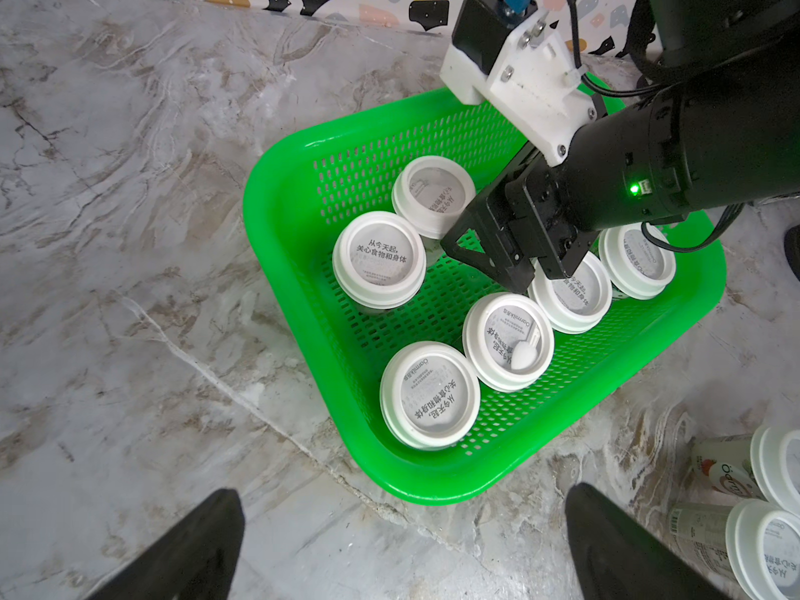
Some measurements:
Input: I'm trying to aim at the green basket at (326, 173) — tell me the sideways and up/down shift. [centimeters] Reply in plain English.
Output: 6.3 cm left and 5.8 cm up in the gripper's frame.
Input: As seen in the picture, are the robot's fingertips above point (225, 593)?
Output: Yes.
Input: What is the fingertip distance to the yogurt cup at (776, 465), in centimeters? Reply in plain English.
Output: Distance is 36.3 cm.
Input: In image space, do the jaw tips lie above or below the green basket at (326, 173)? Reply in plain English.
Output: The jaw tips appear below the green basket at (326, 173) in the 2D image.
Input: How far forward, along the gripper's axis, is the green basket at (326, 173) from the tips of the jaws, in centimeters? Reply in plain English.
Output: 23.3 cm in the pointing direction.
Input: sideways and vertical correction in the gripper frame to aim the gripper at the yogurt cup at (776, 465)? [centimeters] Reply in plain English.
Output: The alignment correction needed for the yogurt cup at (776, 465) in the end effector's frame is 30.8 cm right and 14.1 cm down.
